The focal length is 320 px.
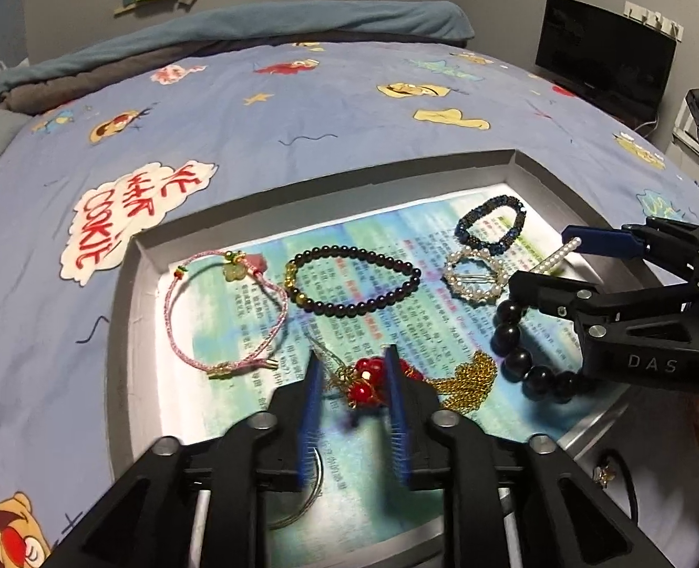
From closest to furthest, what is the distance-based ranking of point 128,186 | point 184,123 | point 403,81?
point 128,186
point 184,123
point 403,81

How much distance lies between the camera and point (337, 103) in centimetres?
37.7

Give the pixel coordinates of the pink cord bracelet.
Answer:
[229,310]

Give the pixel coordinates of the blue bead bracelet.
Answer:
(491, 224)

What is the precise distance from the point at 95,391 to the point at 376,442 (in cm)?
14.7

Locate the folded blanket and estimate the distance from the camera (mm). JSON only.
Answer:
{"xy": [249, 31], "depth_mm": 723}

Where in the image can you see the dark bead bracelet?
(355, 280)

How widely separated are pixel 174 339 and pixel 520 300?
185 millimetres

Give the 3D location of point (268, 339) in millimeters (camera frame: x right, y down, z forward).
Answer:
(-37, 25, 143)

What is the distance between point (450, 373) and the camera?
5.76 inches

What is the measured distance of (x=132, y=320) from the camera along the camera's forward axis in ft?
0.466

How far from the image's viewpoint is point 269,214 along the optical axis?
0.192m

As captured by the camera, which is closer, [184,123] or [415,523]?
[415,523]

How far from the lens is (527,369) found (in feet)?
0.450

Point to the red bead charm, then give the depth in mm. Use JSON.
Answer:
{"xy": [368, 383], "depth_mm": 131}

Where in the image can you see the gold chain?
(466, 379)

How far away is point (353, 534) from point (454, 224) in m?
0.194

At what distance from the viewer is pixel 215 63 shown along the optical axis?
0.604 metres

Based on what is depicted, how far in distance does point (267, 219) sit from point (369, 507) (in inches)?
6.55

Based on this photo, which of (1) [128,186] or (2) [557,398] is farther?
(1) [128,186]

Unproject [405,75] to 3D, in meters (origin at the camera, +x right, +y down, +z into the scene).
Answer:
(0.102, -0.385, 0.506)

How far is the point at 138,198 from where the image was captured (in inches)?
9.13

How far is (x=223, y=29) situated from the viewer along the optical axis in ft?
2.250
